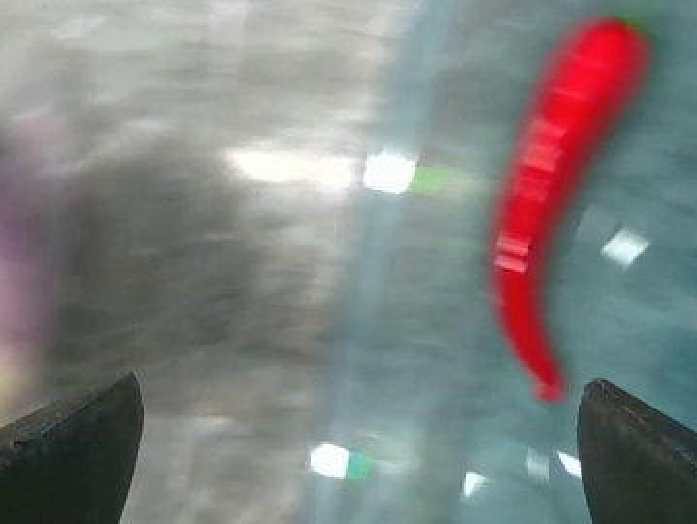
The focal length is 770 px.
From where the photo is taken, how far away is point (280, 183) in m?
0.39

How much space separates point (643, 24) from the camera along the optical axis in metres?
0.33

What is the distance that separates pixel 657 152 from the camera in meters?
0.32

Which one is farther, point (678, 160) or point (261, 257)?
point (261, 257)

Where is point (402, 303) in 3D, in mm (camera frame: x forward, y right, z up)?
(367, 26, -20)

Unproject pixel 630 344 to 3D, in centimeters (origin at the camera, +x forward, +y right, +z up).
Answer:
(32.5, 12.2, -3.6)

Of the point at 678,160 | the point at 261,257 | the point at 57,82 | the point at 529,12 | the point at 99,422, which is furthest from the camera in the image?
the point at 57,82

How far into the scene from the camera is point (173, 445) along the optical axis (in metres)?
0.42

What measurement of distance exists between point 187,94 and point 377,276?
14.6 centimetres

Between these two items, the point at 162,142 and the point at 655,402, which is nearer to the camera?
the point at 655,402

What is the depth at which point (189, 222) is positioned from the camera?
0.41 metres

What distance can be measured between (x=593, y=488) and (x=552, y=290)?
209 millimetres

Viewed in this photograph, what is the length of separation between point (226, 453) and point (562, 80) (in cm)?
25.1

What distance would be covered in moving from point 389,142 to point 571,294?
11.2 centimetres

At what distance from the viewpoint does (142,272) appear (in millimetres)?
427

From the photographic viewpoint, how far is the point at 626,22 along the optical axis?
32.7cm

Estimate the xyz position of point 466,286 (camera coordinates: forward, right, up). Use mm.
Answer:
(354, 55, -12)

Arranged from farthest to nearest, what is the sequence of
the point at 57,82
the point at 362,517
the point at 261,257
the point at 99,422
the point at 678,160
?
the point at 57,82
the point at 261,257
the point at 362,517
the point at 678,160
the point at 99,422

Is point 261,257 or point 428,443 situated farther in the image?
point 261,257

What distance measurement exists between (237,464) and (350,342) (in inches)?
3.68

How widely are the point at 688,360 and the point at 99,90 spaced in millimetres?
339

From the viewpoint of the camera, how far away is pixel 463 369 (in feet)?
1.16

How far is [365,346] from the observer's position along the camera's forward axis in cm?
37.4
